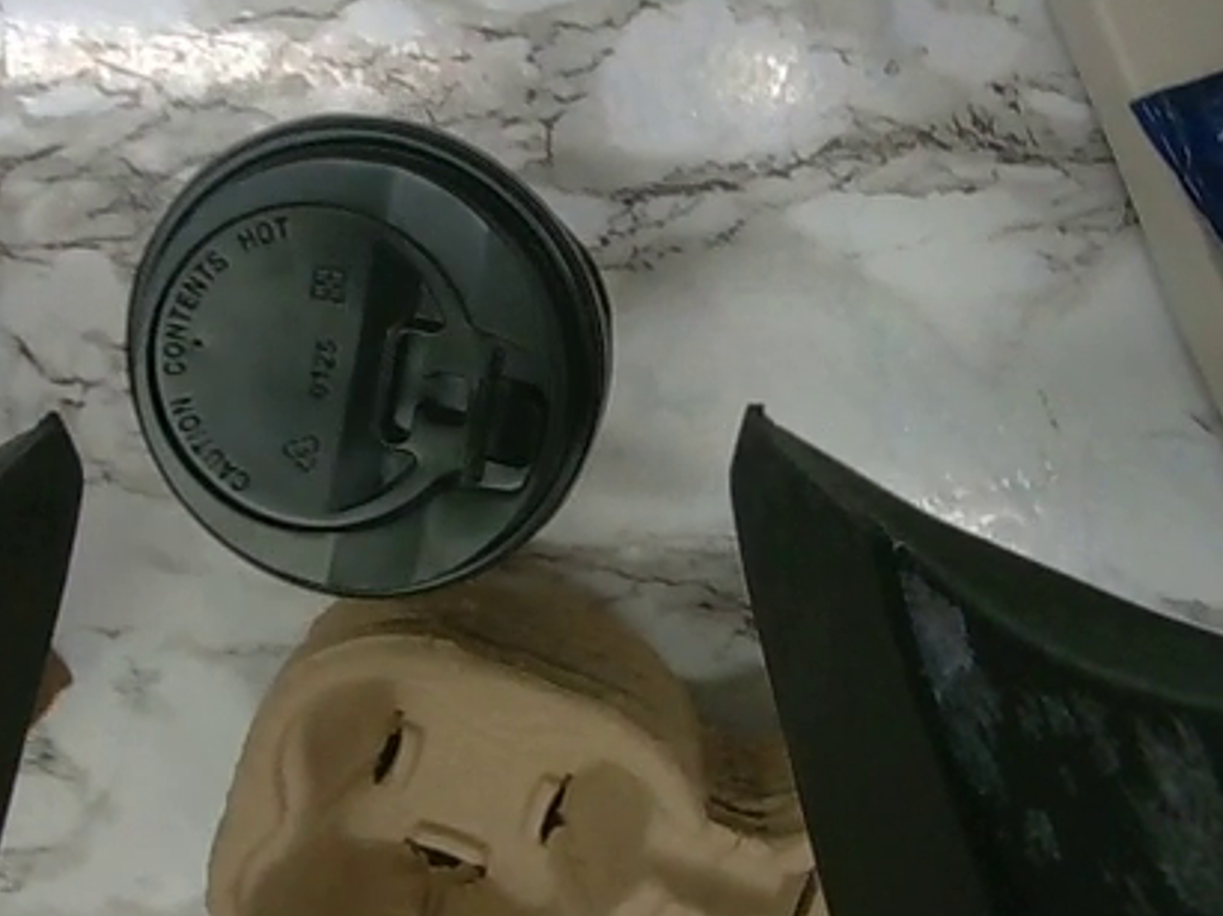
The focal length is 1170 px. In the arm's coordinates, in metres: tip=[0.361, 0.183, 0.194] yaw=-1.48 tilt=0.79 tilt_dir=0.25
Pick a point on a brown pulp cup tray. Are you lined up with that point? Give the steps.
Brown pulp cup tray: pixel (483, 810)
Where the gripper would land if lowered straight down: (465, 376)
Gap right in the image ~ -0.009 m
Gap up in the image ~ -0.128 m
Image right, in the arm's axes = (cos(yaw), sin(yaw)) = (cos(-1.48), sin(-1.48)) = (0.091, -0.996)
Image up, in the arm's axes = (-sin(yaw), cos(yaw)) = (0.996, 0.091)
Move = gap right * image right + gap up * image up = -0.009 * (0.091, -0.996) + (-0.128) * (0.996, 0.091) = (-0.128, -0.003) m
New position = tip + move = (0.361, 0.183) + (-0.128, -0.003) = (0.233, 0.180) m
Distance to move = sqrt((-0.128)**2 + (-0.003)**2) = 0.128 m
Lined up (within 0.02 m)? 0.128 >= 0.02, so no
